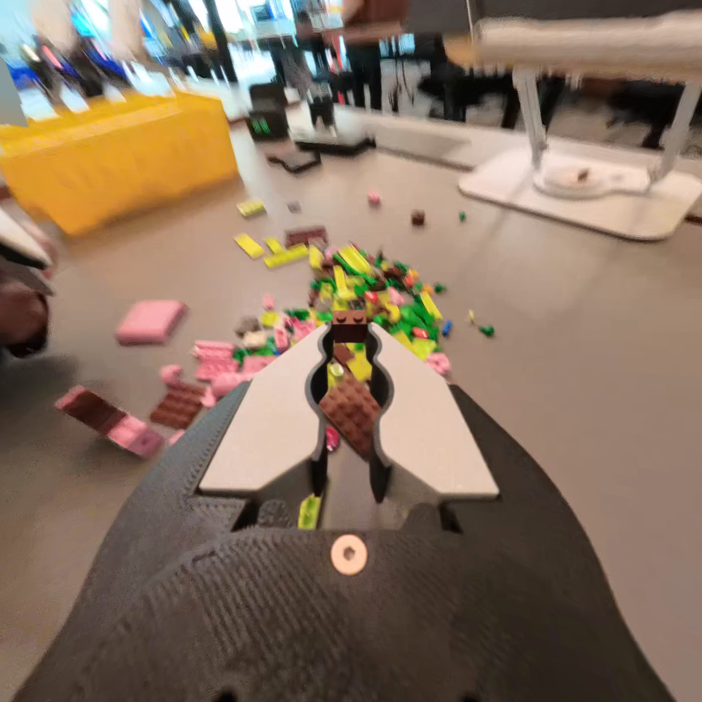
| more distant: the spot at pixel (354, 437) or the spot at pixel (264, 344) | spot at pixel (264, 344) |
| Euclidean the spot at pixel (224, 179)–the spot at pixel (281, 460) (mm) | 556 |
| farther target (the spot at pixel (281, 460), the spot at pixel (654, 429)) | spot at pixel (654, 429) |
| the spot at pixel (654, 429) → the spot at pixel (264, 344) length (mm) | 258 |
| the spot at pixel (36, 513) z-depth (mm) | 174 |
| more distant of the spot at pixel (224, 179) / the spot at pixel (457, 88) | spot at pixel (457, 88) |
